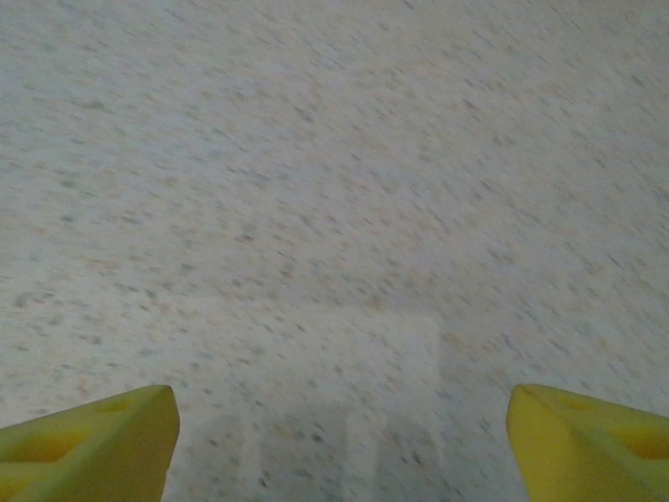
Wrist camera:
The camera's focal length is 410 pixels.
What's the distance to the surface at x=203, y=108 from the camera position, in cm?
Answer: 19.6
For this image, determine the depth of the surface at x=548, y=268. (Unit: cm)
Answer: 17.3
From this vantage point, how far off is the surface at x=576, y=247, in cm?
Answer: 17.9
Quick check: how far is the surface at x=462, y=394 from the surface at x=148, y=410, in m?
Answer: 0.110
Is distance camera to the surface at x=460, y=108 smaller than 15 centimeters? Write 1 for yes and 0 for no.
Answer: 0
